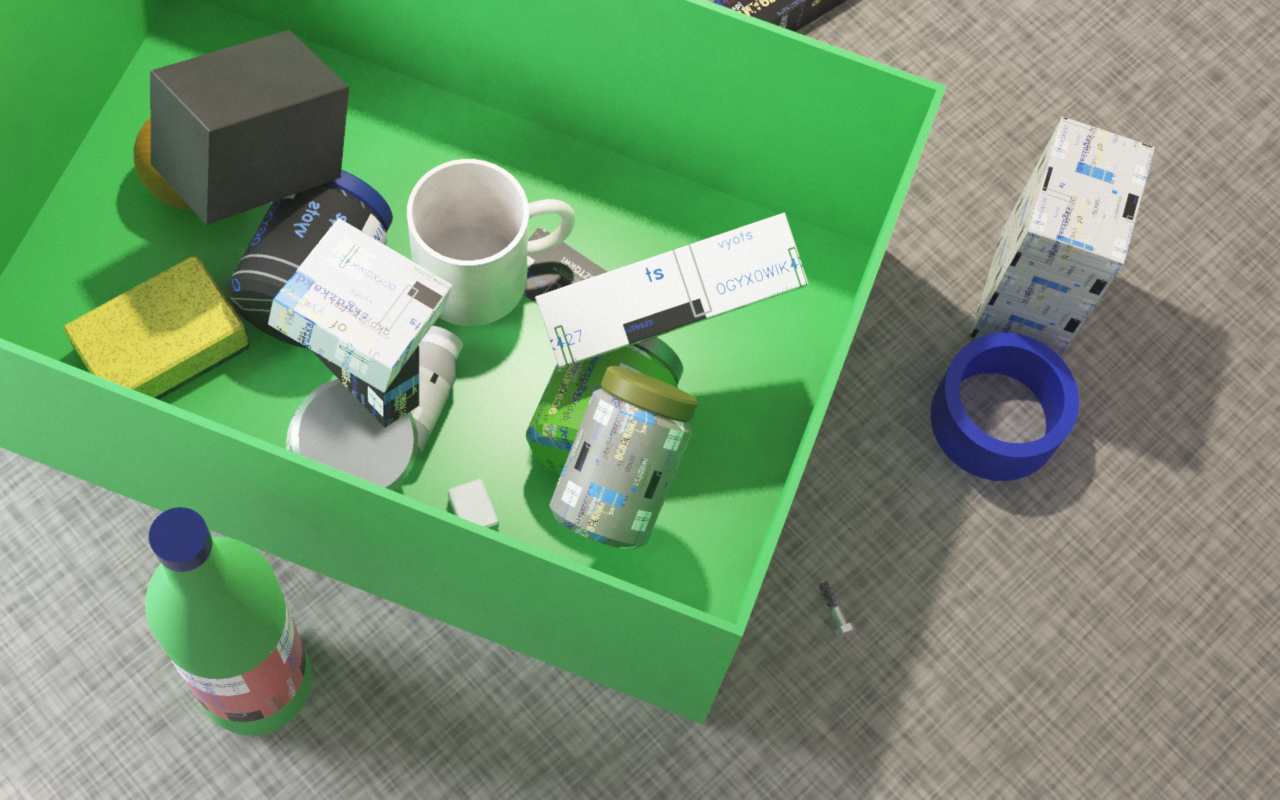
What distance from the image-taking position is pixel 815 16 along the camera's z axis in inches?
56.19

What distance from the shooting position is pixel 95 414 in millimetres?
1083

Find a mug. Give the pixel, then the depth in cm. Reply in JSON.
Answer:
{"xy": [474, 229], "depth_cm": 132.7}

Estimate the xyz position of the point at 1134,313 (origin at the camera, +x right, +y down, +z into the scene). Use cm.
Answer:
(37.8, -6.6, 134.5)

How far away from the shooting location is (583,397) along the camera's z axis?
3.901 ft

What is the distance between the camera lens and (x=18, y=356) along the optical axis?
1037 millimetres

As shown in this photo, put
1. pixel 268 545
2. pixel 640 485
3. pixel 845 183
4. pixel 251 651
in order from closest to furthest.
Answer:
pixel 251 651 → pixel 640 485 → pixel 268 545 → pixel 845 183

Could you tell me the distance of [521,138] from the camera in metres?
1.367

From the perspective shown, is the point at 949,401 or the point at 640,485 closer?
the point at 640,485

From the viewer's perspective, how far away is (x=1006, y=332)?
1.303 m

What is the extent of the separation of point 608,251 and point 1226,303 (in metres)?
0.477

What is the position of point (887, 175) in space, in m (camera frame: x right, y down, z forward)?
(0.177, -0.160, 1.257)

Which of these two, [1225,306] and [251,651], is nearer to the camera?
[251,651]

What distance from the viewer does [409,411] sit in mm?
1168

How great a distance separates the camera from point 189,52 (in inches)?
54.22

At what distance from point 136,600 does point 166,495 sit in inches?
3.08

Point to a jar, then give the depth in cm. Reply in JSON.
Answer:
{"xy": [624, 459], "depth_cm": 111.2}

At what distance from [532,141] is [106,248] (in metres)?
0.330

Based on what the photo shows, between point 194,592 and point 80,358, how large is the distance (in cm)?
36.3
